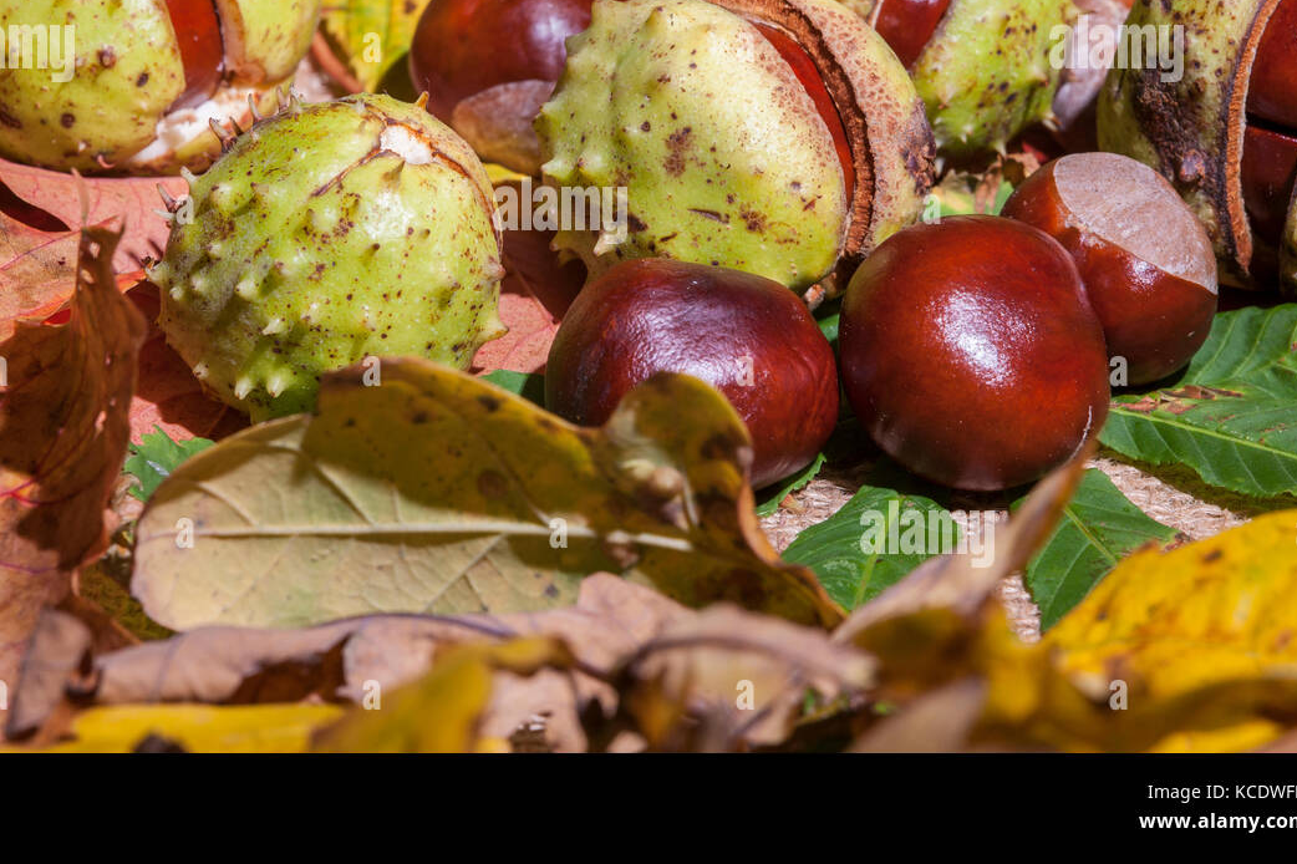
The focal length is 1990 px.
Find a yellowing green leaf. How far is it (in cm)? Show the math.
Pixel: (458, 509)
Edges: (143, 519), (749, 496)
Apparent span = √((749 - 143)² + (519 - 496)²) = 606 px
Actual span ≈ 6.2 cm
Distance from the camera = focal length · actual span / apparent span = 1990 · 6.2 / 606 = 20.4 cm
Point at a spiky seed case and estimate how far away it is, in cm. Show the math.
Pixel: (331, 254)
Edges: (162, 329), (486, 179)
Apparent span = √((486 - 162)² + (329 - 179)²) = 357 px
Actual span ≈ 4.4 cm
Distance from the camera = focal length · actual span / apparent span = 1990 · 4.4 / 357 = 24.5 cm
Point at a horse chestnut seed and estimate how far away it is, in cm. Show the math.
Pixel: (703, 347)
Edges: (564, 319), (835, 390)
Apparent span = √((835 - 564)² + (390 - 319)²) = 280 px
Actual span ≈ 3.3 cm
Distance from the camera = focal length · actual span / apparent span = 1990 · 3.3 / 280 = 23.5 cm
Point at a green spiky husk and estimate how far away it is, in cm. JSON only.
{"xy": [100, 0], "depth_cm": 27.0}
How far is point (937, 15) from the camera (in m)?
0.29
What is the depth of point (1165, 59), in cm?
27.7
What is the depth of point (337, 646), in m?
0.19
